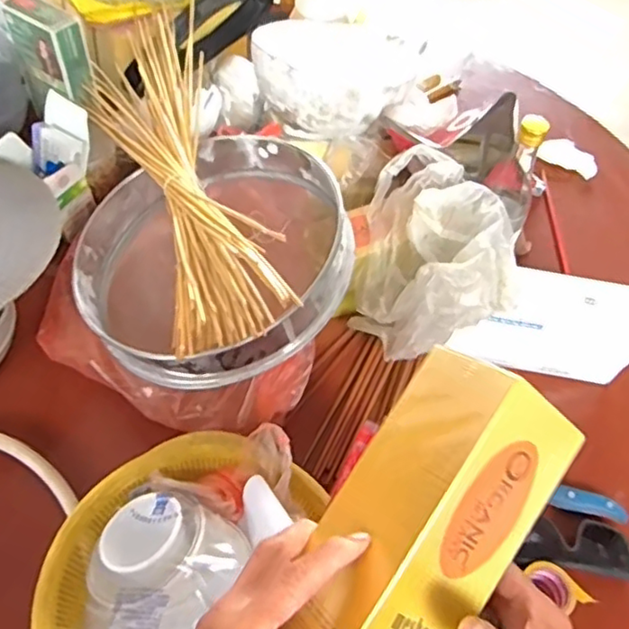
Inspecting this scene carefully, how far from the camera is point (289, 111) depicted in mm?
836

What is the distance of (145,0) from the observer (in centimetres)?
95.1

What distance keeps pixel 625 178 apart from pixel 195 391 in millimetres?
776

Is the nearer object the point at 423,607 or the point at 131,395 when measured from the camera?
the point at 423,607

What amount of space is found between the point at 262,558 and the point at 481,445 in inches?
5.21

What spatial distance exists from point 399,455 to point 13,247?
535mm

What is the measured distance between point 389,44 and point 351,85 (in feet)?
0.589

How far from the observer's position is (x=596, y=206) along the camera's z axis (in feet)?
3.199

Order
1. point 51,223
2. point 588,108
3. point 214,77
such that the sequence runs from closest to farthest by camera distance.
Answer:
point 51,223, point 214,77, point 588,108

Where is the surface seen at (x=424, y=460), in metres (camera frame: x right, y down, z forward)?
(0.059, 0.078, 0.340)

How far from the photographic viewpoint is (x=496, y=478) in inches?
13.15

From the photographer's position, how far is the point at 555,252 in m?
0.916

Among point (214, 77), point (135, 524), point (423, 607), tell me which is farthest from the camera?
point (214, 77)

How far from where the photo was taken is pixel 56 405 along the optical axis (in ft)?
2.693

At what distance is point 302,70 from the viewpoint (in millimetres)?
781

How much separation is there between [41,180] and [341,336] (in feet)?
1.372

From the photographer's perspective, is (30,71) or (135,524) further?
(30,71)

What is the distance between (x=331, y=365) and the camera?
0.781m

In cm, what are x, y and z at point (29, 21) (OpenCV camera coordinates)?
(-38.5, -39.6, 85.7)

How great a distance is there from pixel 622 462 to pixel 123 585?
560 mm

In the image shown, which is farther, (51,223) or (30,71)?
(30,71)

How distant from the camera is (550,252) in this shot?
35.97 inches

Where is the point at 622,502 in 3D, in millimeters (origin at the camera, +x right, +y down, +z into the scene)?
(342, 209, 705)
